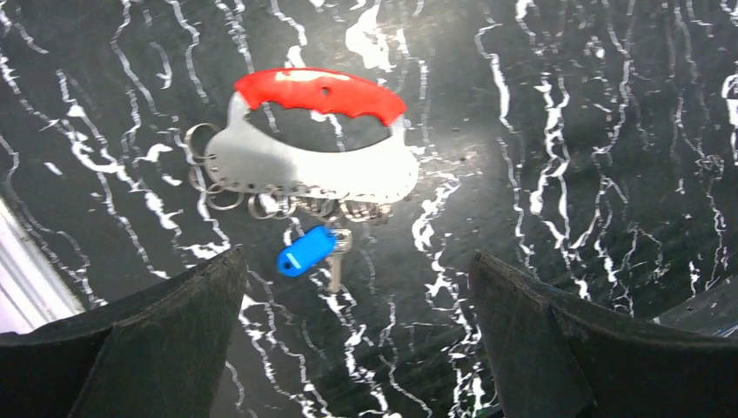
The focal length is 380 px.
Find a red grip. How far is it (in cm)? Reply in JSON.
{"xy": [324, 91], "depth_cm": 26.3}
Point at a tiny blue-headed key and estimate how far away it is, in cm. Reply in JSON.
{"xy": [313, 246], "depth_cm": 28.3}
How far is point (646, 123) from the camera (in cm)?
33.2
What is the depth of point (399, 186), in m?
0.293
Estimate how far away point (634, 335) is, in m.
0.066
